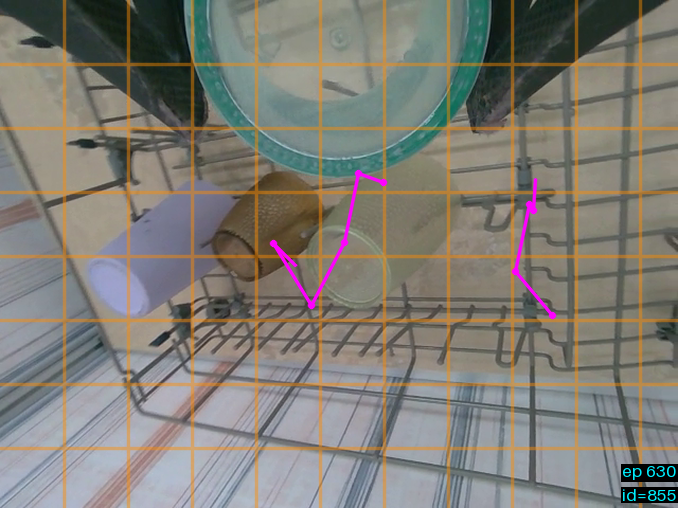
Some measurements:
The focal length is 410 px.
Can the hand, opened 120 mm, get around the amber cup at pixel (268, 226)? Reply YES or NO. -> YES
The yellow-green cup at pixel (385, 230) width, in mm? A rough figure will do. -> 68 mm
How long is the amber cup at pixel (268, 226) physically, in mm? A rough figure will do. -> 97 mm
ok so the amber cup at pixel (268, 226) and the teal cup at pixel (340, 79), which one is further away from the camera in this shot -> the amber cup
